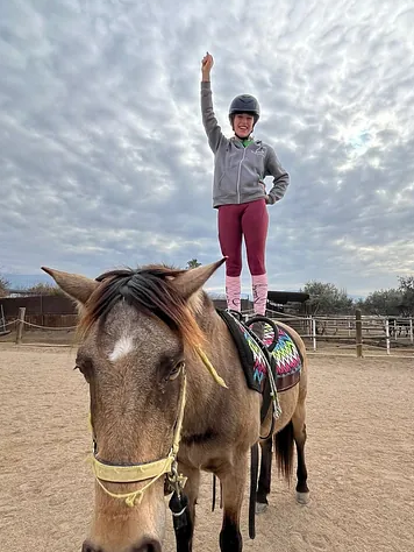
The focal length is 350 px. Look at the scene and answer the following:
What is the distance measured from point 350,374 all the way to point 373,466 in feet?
22.1

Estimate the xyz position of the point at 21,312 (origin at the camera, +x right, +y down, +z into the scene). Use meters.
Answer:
(-9.59, 1.92, 18.59)

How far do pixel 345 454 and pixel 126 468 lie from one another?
14.9 ft

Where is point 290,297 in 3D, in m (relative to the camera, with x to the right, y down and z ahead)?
(7.05, 1.85, 29.69)

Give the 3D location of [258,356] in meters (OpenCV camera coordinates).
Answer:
(0.34, 0.53, 2.27)

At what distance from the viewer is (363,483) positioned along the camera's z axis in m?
3.82

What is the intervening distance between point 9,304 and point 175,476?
29.6 metres

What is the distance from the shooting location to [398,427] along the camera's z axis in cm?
575

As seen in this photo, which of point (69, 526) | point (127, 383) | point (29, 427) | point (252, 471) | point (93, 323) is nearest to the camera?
point (127, 383)

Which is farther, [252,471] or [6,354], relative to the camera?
[6,354]

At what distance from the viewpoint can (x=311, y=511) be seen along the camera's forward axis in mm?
3300

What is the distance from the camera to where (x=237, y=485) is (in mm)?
1912

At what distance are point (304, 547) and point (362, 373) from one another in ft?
29.6

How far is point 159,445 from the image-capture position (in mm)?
1207

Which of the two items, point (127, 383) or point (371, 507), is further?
point (371, 507)

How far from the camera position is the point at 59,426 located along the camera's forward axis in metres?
5.80

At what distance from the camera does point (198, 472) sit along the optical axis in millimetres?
2000

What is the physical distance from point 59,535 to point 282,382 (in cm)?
228

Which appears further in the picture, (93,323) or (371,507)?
(371,507)

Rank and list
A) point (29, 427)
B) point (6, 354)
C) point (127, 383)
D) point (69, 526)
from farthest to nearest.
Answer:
point (6, 354)
point (29, 427)
point (69, 526)
point (127, 383)

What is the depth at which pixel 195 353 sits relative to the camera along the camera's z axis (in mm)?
1579

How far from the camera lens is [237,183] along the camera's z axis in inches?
125

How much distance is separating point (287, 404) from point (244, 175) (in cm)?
201
